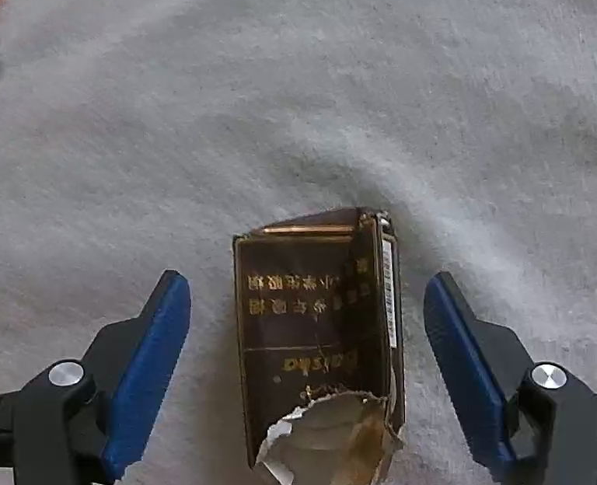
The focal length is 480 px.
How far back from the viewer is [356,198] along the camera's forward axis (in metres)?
0.157

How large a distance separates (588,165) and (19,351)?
24.3 cm

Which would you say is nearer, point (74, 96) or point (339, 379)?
point (339, 379)

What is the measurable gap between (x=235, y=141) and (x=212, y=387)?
9.2 centimetres

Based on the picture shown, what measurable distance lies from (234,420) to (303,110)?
0.114 m

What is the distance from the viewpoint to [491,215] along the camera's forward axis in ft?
0.464

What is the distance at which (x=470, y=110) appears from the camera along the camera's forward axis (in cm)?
15.1

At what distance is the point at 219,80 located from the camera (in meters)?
0.191

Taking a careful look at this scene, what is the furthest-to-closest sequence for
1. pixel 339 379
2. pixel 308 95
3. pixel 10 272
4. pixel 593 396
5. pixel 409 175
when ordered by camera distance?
pixel 10 272 > pixel 308 95 > pixel 409 175 > pixel 339 379 > pixel 593 396

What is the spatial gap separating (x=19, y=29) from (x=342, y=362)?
30.7cm

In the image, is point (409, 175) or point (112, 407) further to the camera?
point (409, 175)

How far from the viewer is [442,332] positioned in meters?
0.106

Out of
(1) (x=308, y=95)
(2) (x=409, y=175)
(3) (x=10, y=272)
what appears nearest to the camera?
(2) (x=409, y=175)

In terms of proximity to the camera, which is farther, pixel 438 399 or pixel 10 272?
pixel 10 272

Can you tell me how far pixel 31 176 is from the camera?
0.218 meters

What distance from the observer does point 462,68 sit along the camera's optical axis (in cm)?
15.6

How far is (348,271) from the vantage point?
12.7cm

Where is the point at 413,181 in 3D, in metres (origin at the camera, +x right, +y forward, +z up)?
(0.038, 0.152, 0.019)

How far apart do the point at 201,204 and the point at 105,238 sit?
48 mm

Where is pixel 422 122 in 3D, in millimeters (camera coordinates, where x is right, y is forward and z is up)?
(43, 156, 40)

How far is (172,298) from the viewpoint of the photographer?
0.364 ft

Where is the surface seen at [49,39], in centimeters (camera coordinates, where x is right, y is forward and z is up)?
(-15.7, 24.8, 12.0)
